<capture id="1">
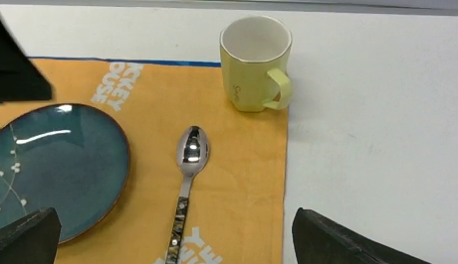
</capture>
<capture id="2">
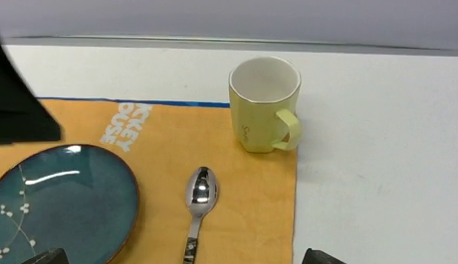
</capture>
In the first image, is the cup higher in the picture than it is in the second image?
yes
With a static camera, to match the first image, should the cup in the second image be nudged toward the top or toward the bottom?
toward the top
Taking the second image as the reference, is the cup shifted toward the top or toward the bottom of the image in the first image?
toward the top
